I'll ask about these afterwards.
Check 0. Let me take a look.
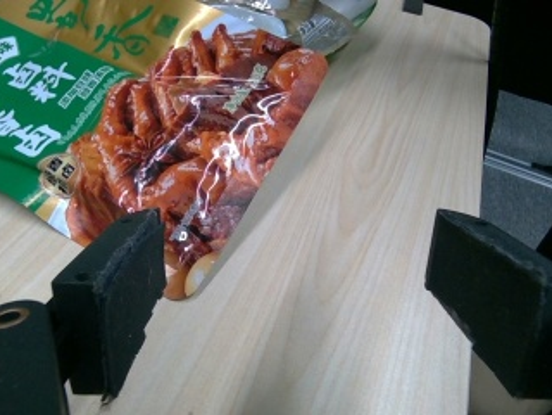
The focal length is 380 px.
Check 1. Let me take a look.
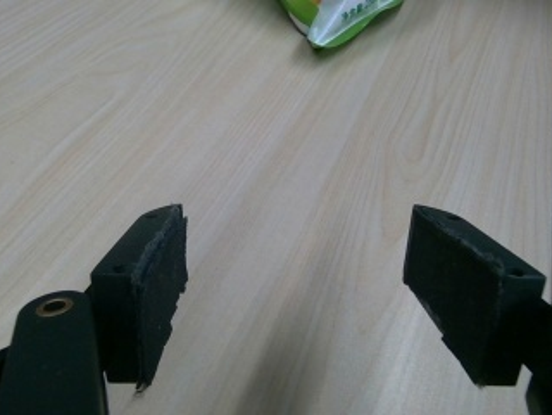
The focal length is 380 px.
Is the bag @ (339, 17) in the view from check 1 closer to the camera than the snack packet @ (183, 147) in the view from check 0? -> no
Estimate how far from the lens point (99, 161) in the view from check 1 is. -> 17.6 centimeters
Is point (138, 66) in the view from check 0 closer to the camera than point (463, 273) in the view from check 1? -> no
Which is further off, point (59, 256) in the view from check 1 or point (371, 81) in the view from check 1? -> point (371, 81) in the view from check 1
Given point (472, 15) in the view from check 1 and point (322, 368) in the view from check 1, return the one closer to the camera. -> point (322, 368) in the view from check 1
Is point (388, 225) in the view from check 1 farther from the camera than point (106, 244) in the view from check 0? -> yes
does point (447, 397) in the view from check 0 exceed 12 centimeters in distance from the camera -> yes
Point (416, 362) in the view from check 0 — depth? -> 16.1 centimeters
